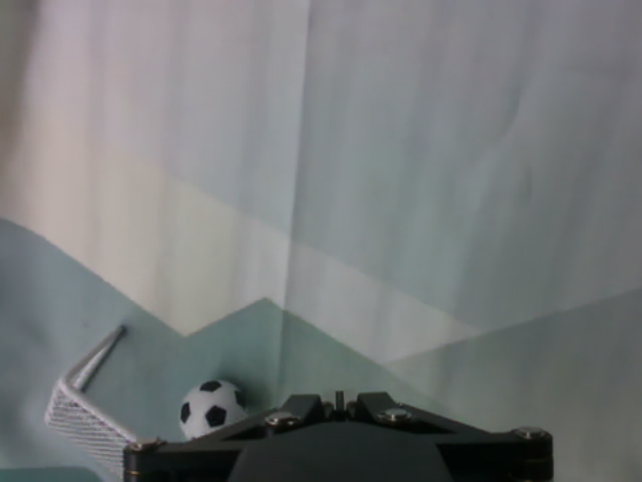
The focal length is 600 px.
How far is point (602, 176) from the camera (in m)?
0.278
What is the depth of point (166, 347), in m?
0.336
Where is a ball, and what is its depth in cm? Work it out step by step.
Location: (216, 402)
Edge pixels: (180, 419), (242, 392)
Span in the image = √((242 − 180)² + (419 − 392)²) = 68 px
Actual span ≈ 3.4 cm
Distance = focal length × actual span ÷ span in the image = 600 × 3.4 ÷ 68 = 30.0 cm
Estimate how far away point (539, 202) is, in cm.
28.6
